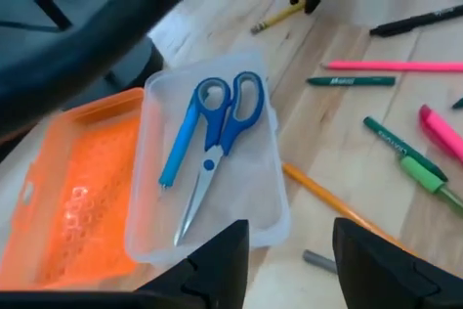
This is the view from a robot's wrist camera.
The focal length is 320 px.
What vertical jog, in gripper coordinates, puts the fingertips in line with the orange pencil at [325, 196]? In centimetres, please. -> 4.6 cm down
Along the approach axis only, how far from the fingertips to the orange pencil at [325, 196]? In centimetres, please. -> 14.3 cm
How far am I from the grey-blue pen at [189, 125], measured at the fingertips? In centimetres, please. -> 24.3 cm
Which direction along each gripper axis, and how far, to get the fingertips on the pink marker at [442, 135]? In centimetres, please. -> 13.3 cm right, 0.2 cm up and 15.3 cm forward
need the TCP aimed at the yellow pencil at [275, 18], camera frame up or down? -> Up
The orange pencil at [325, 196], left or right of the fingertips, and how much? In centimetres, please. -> 4.0 cm right
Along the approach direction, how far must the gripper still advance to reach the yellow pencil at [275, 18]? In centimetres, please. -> 36.0 cm
